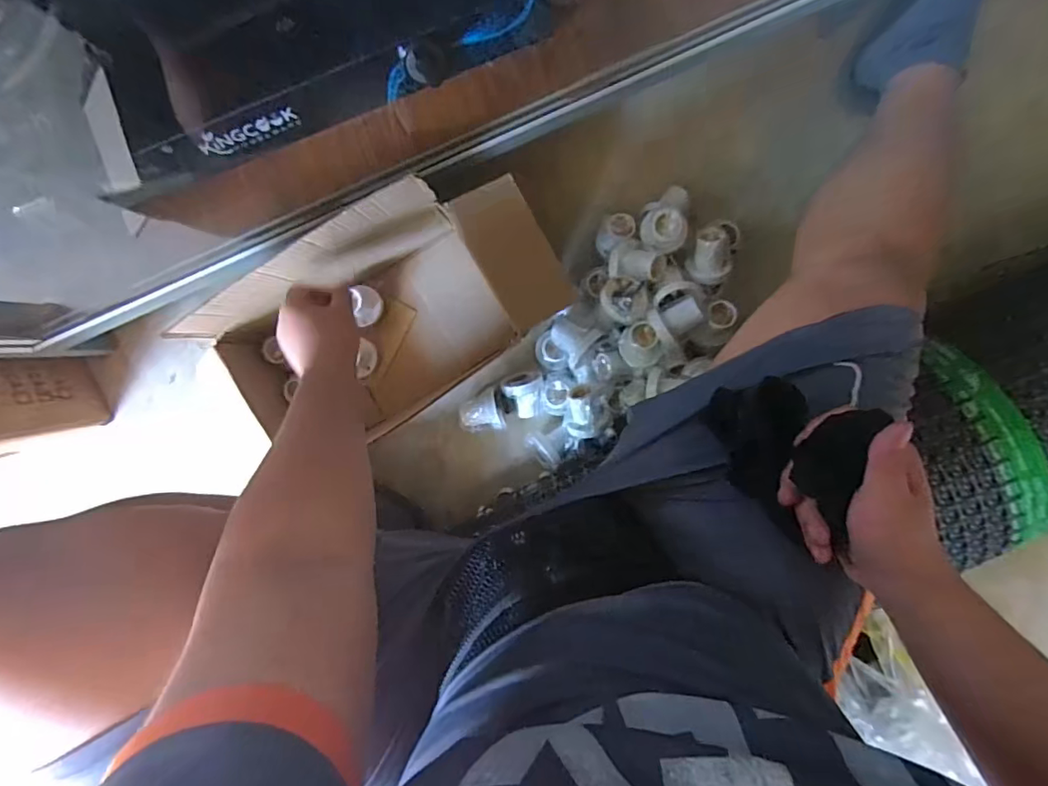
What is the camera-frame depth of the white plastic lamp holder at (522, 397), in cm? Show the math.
Opposite edges: (525, 371), (525, 419)
Physical size across the line of sight ≈ 6.6 cm
Size in the image = 419 − 371 = 48 px
Focal length ≈ 530 px
Depth = focal length × physical size ÷ size in the image = 530 × 6.6 ÷ 48 = 72.9 cm
